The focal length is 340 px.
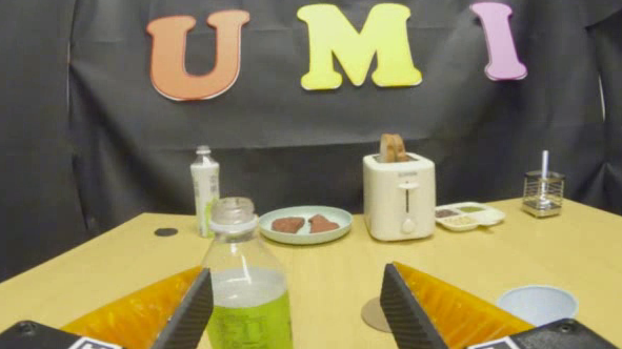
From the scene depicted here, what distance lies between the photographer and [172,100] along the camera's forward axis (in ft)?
3.013

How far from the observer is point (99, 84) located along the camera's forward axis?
867mm

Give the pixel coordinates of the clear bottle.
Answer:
(248, 309)

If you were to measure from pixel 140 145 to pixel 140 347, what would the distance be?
0.959 m

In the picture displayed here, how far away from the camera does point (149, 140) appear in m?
0.920

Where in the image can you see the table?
[619, 267]

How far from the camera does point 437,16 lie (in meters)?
0.907

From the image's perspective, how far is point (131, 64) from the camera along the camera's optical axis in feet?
2.910

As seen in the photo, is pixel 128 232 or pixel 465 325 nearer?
pixel 465 325

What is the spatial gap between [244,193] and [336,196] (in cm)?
26.0

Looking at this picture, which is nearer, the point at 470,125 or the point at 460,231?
the point at 460,231

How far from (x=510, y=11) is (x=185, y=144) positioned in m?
1.180

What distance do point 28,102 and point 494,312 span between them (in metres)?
1.082

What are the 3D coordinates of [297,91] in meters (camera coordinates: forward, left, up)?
(0.933, 0.038, 0.267)

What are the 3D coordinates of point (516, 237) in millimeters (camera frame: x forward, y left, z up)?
(572, -403, -154)

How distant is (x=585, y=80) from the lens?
0.881 m

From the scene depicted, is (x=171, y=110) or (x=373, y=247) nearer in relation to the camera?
(x=373, y=247)

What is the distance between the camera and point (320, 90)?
93.6 cm

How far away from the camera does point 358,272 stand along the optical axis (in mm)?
508

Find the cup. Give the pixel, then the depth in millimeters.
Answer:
[538, 302], 229 millimeters
